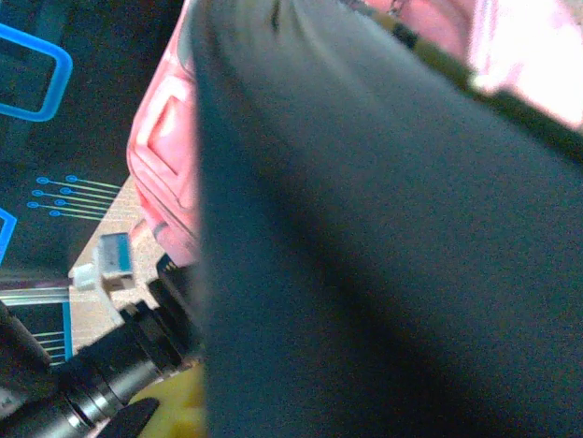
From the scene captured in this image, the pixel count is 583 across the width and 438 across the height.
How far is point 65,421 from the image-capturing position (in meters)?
0.241

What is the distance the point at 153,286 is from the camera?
0.278m

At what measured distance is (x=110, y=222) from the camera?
707mm

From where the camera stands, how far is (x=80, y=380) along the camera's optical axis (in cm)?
25.4

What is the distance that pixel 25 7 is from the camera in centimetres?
39.5

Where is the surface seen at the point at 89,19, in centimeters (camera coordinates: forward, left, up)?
(42.3, 23.6, 23.3)

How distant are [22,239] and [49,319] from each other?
271mm

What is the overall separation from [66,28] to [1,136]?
20.3cm

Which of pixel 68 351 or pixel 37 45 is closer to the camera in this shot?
pixel 37 45

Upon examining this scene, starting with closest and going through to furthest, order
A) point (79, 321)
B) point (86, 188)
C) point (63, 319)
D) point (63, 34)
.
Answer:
point (63, 34)
point (86, 188)
point (79, 321)
point (63, 319)

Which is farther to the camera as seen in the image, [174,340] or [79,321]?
[79,321]

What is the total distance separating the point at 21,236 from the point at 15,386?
61.3 centimetres

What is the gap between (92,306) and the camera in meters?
0.741

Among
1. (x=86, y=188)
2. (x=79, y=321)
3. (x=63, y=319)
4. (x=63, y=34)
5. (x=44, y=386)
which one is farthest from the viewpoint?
(x=63, y=319)

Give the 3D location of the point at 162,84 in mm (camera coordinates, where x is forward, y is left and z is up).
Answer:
(403, 143, 148)

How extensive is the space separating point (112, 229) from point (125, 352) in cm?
49.1

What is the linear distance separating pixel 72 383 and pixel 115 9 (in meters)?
0.402

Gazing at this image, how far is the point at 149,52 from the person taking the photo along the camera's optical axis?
0.480 metres

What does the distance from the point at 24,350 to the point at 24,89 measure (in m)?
0.389

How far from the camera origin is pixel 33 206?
2.139 feet

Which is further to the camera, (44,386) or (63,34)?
(63,34)

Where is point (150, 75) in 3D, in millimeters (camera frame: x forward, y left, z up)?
(508, 196, 200)

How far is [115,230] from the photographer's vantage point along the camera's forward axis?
26.86 inches
